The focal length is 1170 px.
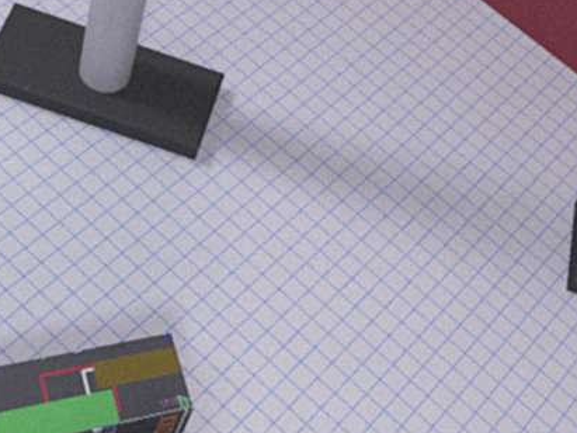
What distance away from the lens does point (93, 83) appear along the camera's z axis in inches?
25.17

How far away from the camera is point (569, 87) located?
2.473 ft

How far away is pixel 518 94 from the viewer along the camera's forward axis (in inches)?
29.12

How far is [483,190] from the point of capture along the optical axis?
27.25 inches

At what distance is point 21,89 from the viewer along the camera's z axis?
0.634 metres

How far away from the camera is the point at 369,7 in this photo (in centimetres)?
74.9

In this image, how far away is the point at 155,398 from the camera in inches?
18.80

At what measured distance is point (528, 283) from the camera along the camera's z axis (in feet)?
2.182
